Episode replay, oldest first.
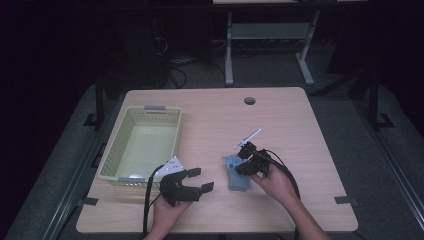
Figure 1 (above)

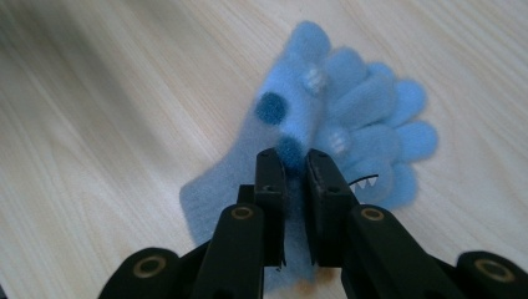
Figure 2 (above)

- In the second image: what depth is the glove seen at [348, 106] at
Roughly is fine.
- Depth: 10 cm.
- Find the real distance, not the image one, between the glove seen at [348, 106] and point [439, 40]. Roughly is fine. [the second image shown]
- approx 10 cm
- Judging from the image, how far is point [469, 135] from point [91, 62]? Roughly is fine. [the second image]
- I'd say 23 cm.
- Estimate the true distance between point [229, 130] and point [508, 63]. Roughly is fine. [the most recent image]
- Looks like 16 cm.
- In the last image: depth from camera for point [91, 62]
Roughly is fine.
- 18 cm or so.
